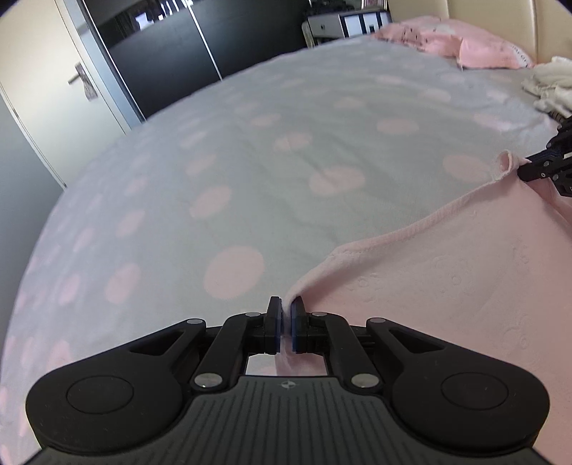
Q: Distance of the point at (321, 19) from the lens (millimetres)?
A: 1275 millimetres
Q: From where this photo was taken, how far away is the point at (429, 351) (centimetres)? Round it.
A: 7 centimetres
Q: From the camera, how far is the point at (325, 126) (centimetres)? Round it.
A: 46 centimetres
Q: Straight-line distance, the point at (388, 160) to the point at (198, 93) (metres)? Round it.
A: 0.99 metres
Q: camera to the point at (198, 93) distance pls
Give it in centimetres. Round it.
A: 100 centimetres
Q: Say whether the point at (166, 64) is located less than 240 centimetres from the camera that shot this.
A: Yes
